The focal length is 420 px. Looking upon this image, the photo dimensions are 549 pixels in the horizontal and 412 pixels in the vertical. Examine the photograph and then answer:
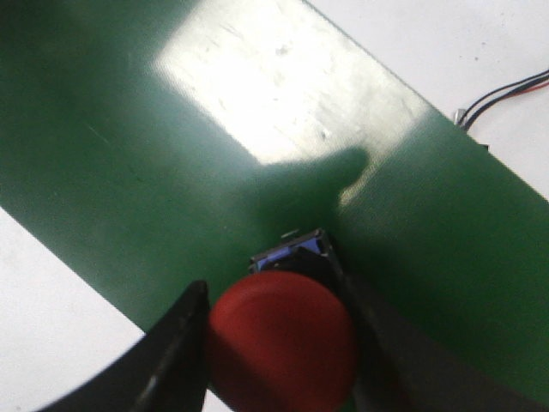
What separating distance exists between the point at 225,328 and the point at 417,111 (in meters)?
0.117

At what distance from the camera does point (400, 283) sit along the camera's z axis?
17.0 cm

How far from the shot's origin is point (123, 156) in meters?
0.180

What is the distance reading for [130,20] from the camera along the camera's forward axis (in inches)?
7.01

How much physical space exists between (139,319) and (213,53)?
4.54 inches

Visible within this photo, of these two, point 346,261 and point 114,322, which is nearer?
point 346,261

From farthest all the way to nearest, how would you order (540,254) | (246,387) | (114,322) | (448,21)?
(114,322) > (448,21) > (540,254) > (246,387)

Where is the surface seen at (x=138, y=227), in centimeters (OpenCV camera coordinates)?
(-5.7, 1.3, 18.0)

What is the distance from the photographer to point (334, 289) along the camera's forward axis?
0.113m

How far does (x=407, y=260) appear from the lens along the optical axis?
0.554 feet

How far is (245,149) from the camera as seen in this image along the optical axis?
174 mm

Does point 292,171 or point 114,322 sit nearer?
point 292,171

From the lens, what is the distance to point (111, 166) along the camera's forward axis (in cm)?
18.0

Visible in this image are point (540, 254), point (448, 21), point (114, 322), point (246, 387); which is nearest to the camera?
point (246, 387)

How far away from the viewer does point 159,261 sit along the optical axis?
0.178 m

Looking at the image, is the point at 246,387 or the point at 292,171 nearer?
the point at 246,387

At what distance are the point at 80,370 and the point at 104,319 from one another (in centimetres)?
3.5

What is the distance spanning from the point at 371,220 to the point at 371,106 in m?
0.045

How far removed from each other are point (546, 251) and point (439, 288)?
1.67 inches

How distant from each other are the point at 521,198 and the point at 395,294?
2.37 inches

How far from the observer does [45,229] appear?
0.603 feet

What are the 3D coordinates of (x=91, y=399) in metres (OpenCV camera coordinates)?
(-0.027, 0.031, 0.064)

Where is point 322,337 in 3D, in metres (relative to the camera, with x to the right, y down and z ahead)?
(0.011, 0.030, 0.090)
